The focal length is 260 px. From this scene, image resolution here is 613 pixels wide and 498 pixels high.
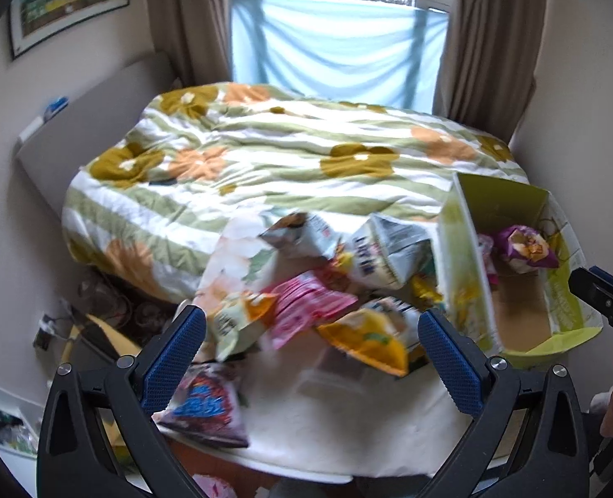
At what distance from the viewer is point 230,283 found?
41.7 cm

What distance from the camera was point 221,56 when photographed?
1031 mm

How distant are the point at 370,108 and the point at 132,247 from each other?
1252 mm

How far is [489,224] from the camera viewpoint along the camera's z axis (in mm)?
428

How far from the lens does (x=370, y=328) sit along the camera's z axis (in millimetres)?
266

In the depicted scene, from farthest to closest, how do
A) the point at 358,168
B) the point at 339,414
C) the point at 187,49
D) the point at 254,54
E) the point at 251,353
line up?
1. the point at 254,54
2. the point at 187,49
3. the point at 358,168
4. the point at 251,353
5. the point at 339,414

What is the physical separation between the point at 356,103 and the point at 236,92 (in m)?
0.66

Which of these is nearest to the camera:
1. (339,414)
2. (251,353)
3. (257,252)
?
(339,414)

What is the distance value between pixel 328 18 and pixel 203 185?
1096 mm

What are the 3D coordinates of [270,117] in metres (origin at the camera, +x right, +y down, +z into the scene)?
(-0.166, -0.593, 1.040)

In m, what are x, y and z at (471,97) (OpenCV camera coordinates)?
(0.891, -0.815, 0.992)

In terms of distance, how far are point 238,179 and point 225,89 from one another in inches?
25.96

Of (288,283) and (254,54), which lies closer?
(288,283)

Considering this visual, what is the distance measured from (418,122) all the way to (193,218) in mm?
1080

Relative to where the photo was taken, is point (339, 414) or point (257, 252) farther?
point (257, 252)

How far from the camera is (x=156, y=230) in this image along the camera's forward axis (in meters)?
0.75

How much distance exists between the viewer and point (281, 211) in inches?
20.44

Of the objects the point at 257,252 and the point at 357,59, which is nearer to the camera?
the point at 257,252

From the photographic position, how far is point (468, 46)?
2.371 feet

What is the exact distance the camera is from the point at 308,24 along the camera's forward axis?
38.48 inches

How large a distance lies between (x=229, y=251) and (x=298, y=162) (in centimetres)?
57.0

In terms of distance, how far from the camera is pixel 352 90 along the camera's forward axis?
1.24 m

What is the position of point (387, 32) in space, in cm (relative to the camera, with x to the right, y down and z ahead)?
(41.8, -112.4, 92.8)
